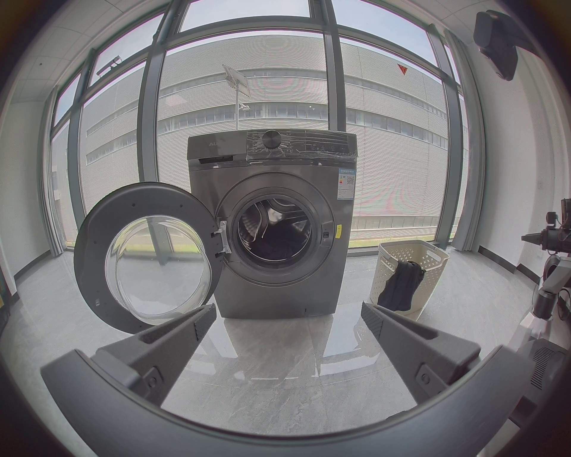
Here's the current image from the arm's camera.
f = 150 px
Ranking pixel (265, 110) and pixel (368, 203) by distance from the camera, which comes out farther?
pixel (368, 203)
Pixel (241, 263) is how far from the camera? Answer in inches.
approximately 23.5 inches
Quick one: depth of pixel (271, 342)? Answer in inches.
approximately 23.6 inches
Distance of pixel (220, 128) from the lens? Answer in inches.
approximately 38.3 inches
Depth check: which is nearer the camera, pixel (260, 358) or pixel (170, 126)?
pixel (260, 358)
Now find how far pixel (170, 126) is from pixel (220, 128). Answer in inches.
approximately 17.6 inches
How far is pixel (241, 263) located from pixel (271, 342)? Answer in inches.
approximately 15.2 inches
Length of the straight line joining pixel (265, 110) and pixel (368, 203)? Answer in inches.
approximately 42.7 inches
